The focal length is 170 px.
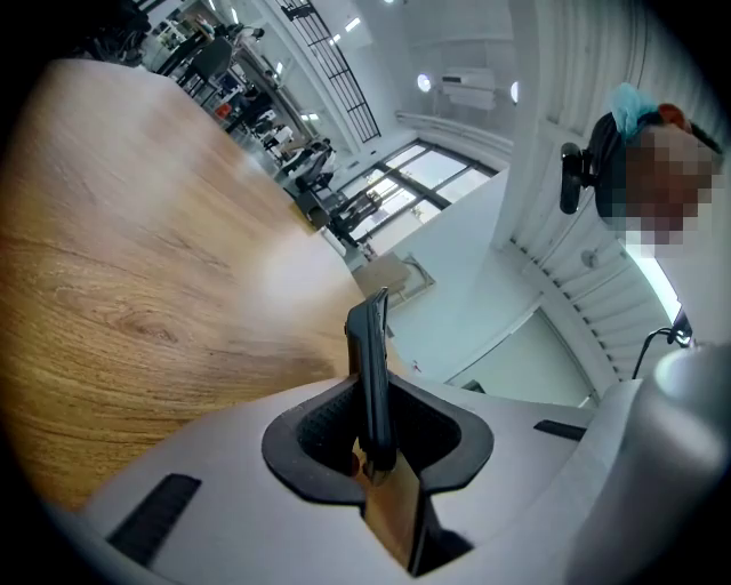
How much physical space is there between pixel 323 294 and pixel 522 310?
288.1cm

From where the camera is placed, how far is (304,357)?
182 millimetres

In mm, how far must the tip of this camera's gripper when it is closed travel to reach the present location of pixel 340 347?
177

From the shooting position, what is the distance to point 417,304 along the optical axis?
104.71 inches

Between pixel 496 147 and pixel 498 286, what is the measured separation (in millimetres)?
3586

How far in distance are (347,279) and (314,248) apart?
19.0cm

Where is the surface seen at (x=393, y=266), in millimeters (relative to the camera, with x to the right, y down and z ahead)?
(400, -394, 2886)

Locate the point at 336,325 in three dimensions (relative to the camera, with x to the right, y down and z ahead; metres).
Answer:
(-0.062, 0.065, 0.315)

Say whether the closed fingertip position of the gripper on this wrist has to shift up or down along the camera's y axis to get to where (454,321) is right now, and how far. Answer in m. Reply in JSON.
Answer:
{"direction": "down", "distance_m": 0.412}

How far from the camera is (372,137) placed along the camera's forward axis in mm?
5036

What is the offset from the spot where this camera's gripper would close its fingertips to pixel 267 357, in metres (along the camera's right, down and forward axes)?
(-0.100, 0.007, 0.027)

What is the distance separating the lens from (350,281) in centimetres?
68.2

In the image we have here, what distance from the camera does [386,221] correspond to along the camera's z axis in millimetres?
3905

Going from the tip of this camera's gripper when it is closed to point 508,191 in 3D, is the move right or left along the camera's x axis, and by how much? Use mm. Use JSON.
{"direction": "right", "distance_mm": 1615}

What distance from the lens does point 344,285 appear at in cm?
56.3

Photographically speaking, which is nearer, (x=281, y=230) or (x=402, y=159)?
(x=281, y=230)

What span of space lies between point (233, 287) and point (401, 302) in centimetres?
254.3

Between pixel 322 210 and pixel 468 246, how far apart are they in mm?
2732

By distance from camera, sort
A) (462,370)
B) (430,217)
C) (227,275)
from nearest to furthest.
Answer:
(227,275) → (462,370) → (430,217)

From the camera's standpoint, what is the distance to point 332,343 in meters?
0.260

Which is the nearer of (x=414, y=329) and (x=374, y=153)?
(x=414, y=329)

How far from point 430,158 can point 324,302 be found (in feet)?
19.292

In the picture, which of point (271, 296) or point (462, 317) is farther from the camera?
point (462, 317)

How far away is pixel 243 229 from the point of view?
0.219 meters

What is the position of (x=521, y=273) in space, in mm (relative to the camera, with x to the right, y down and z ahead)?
(2350, -255, 2178)

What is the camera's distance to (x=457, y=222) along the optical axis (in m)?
2.868

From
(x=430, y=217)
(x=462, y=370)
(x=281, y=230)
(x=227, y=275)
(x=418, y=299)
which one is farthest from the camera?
(x=430, y=217)
